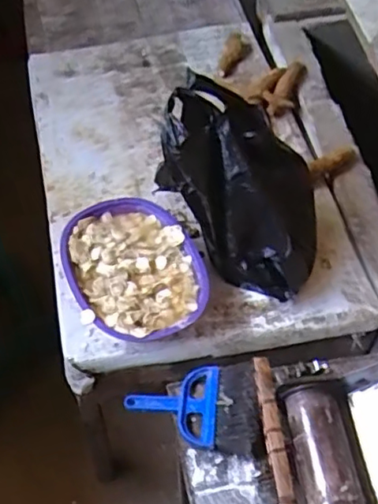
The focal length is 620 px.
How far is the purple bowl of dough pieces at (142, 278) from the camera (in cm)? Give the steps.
Edges: (62, 270), (207, 270)
Actual size ≈ 25.3 cm
Size in pixels = 207 - 62 = 145 px
Depth = focal length × actual size / size in pixels = 620 × 25.3 / 145 = 108.2 cm
